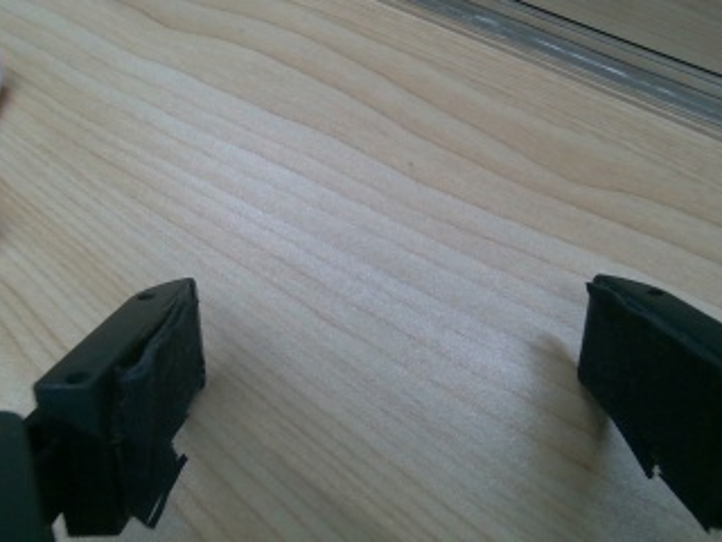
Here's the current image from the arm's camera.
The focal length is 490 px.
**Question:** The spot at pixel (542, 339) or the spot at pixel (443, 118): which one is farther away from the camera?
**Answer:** The spot at pixel (443, 118) lies farther out.

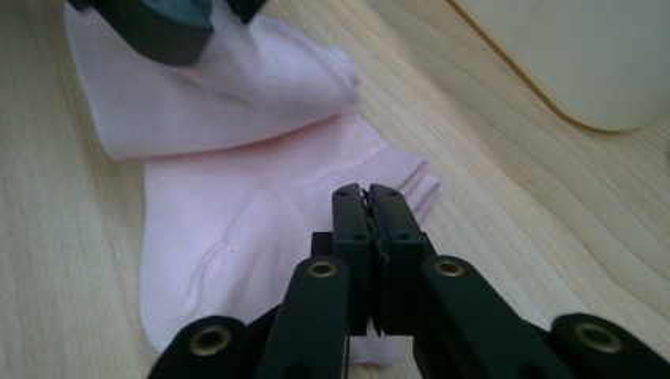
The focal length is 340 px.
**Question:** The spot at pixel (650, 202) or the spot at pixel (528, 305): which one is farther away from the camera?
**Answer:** The spot at pixel (650, 202) lies farther out.

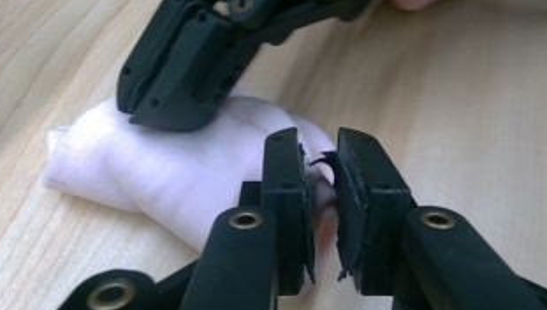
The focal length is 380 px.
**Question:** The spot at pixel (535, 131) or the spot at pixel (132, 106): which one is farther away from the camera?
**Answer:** The spot at pixel (535, 131) lies farther out.

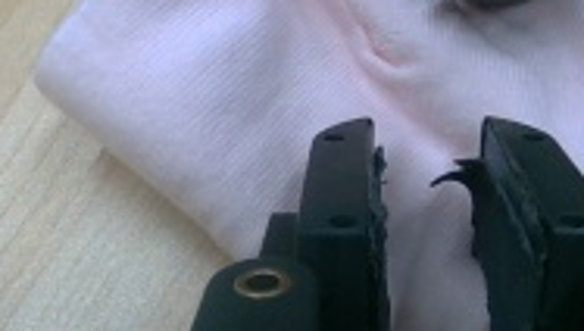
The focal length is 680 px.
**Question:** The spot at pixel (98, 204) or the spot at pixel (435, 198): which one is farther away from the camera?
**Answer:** The spot at pixel (98, 204) lies farther out.

